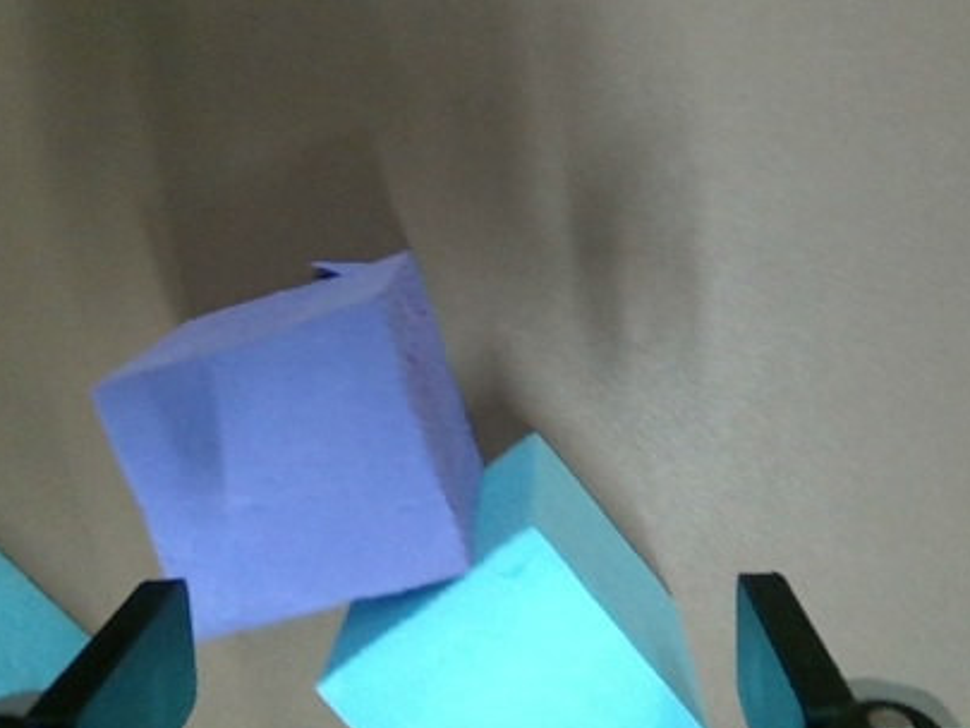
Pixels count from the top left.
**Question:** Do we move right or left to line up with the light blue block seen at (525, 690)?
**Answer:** I'd say right.

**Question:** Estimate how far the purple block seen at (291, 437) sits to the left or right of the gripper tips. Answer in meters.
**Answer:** It comes to 0.04 m to the left.

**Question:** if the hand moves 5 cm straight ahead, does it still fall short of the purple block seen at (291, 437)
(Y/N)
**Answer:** N

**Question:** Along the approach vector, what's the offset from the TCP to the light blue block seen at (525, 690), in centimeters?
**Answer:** That'd be 3 cm.

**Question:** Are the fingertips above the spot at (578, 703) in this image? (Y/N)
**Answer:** Y.

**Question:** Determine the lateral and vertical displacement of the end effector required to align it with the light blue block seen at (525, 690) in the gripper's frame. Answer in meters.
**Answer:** You'd move 0.01 m to the right and 0.04 m down.

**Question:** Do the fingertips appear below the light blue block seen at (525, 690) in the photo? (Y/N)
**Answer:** N.

